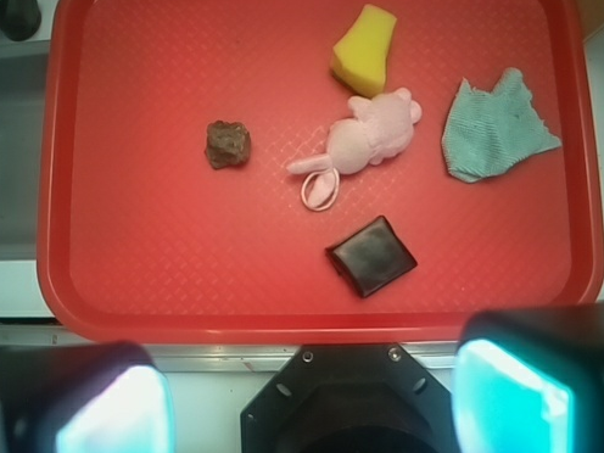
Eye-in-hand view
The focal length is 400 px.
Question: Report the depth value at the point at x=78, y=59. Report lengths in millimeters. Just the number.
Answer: 364

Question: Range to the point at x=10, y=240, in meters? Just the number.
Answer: 0.362

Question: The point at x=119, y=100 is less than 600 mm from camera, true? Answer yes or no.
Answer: Yes

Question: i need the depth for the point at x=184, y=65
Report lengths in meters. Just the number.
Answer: 0.362

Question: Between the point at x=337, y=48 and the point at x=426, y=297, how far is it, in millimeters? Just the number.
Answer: 224

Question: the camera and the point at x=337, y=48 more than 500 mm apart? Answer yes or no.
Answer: No

